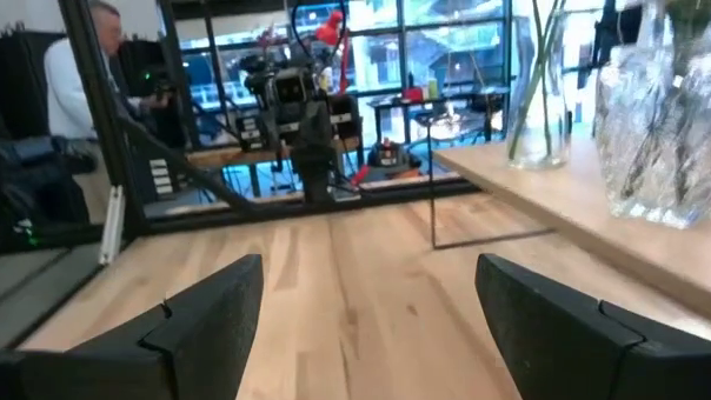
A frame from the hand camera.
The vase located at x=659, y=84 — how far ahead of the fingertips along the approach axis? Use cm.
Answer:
12.1 cm
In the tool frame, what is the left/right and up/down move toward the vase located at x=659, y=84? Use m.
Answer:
0.162 m right, 0.047 m up
